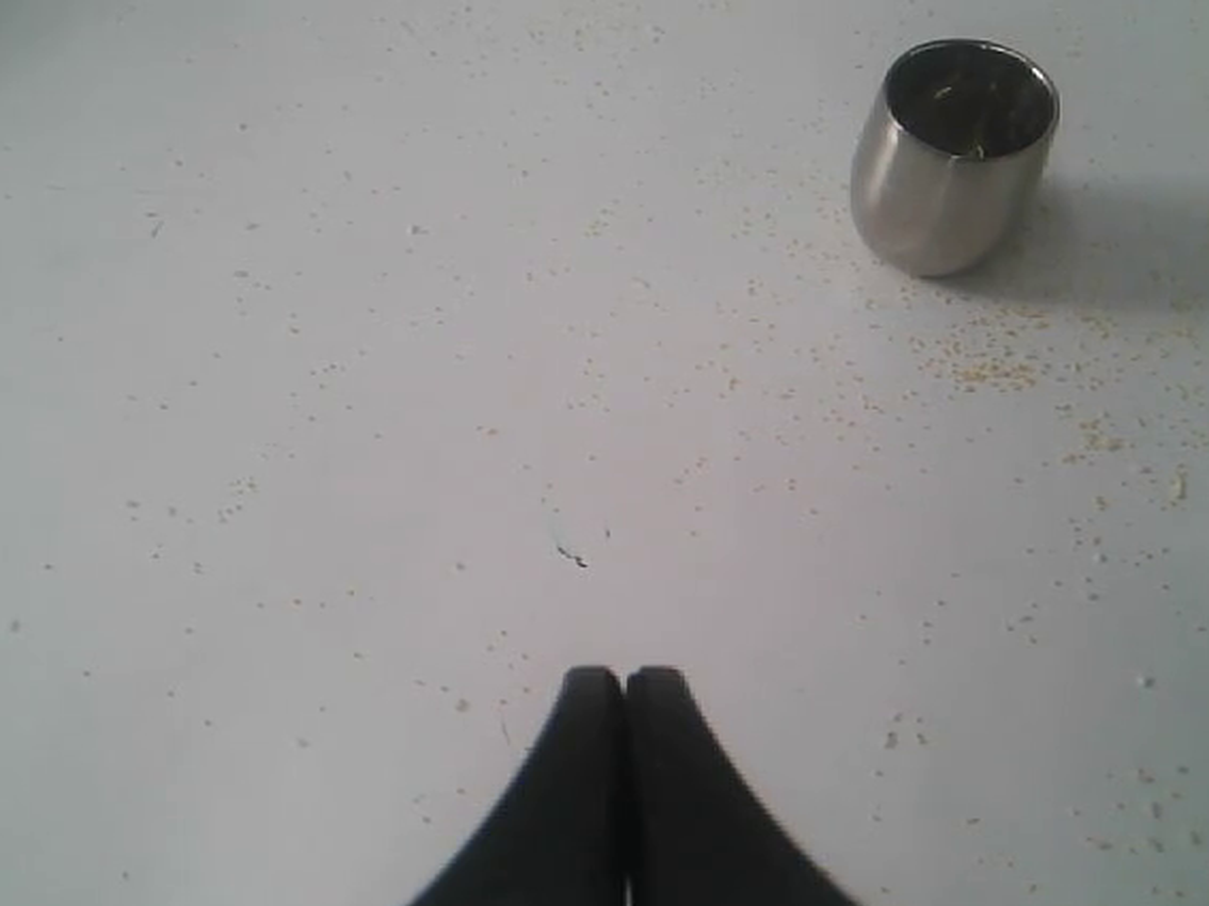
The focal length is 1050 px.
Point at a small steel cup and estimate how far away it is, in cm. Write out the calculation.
Position in the image: (947, 165)
Endpoints: (867, 121), (1032, 191)
Size in the image = √((1032 - 867)² + (191 - 121)²) = 179 px
Real size ≈ 6.9 cm
Distance = focal length × real size / size in the image = 1050 × 6.9 / 179 = 40.5 cm
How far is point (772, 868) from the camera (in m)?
0.08
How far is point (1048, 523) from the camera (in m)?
0.40
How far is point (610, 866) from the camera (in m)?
0.09
